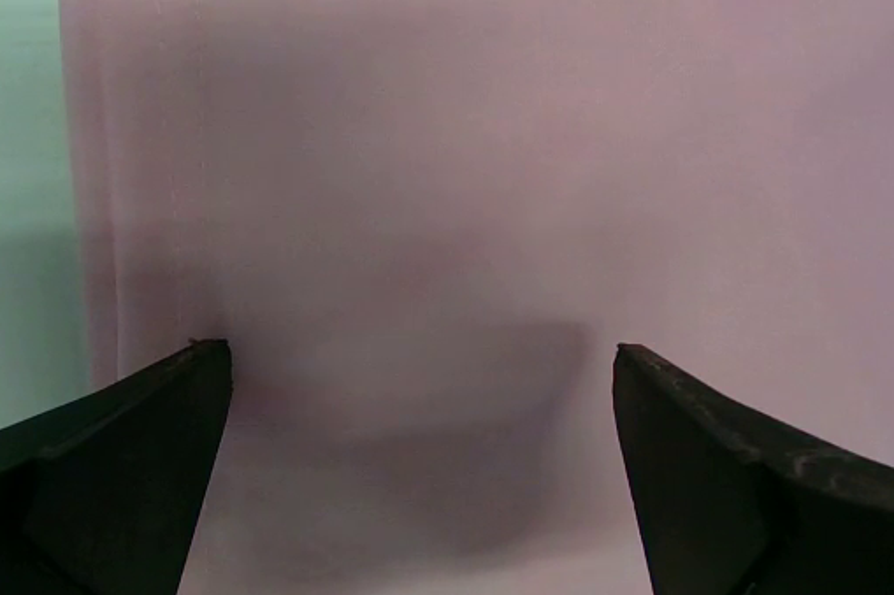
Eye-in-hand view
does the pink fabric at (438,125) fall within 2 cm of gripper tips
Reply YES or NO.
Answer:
NO
